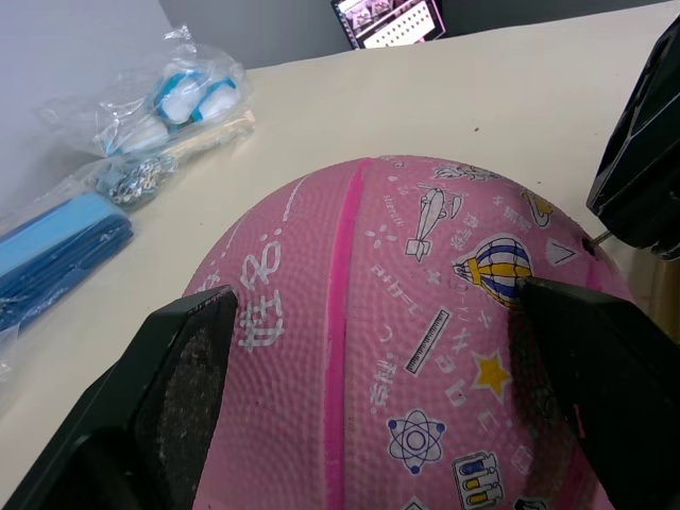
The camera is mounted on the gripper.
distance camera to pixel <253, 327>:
10 centimetres
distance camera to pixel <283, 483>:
9 centimetres
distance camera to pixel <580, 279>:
10 centimetres
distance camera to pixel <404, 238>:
10 centimetres
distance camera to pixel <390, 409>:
8 centimetres
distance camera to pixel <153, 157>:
55 centimetres
